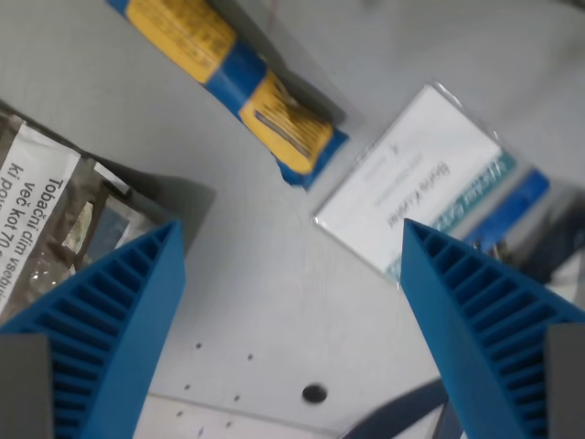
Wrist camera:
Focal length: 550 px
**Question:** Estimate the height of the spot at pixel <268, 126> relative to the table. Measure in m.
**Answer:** 0.031

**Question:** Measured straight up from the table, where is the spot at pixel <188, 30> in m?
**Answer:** 0.034

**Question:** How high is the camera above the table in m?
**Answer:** 0.313

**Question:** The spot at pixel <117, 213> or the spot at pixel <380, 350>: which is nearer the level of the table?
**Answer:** spot at pixel <380, 350>

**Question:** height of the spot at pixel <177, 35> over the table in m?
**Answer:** 0.032

